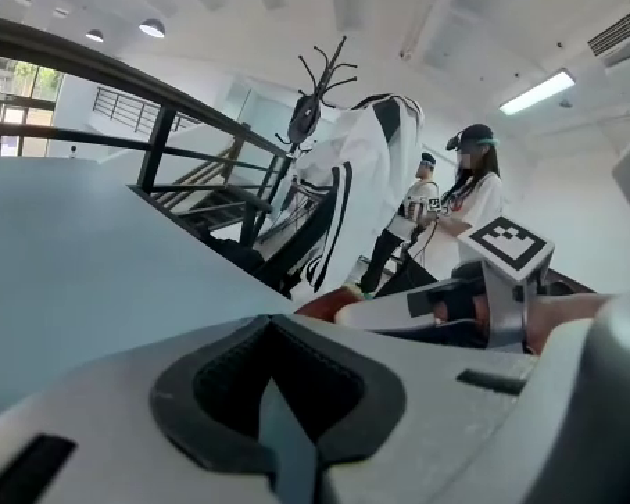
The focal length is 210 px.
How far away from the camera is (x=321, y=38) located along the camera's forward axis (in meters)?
2.539

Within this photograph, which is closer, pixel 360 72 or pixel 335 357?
pixel 335 357

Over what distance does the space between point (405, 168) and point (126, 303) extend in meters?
0.445

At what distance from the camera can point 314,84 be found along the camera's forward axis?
98.7 cm

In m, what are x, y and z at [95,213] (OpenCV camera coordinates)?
(-0.313, -0.043, 0.196)

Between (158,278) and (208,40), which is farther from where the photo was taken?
(208,40)

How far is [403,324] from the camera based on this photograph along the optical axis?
15.1 cm

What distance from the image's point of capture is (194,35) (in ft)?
7.952

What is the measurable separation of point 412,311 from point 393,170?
28.9 cm

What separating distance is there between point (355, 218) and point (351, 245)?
0.046 meters

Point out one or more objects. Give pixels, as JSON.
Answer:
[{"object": "black railing", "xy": [28, 32]}]

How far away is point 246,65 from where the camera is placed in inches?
109.23

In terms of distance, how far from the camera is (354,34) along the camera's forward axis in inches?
97.82

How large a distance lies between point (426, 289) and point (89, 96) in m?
7.362

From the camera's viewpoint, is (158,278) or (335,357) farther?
(158,278)

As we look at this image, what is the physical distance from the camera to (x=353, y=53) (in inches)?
103.11

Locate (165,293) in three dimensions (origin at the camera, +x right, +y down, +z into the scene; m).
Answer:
(-0.153, 0.050, 0.187)

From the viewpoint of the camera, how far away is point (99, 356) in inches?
3.88
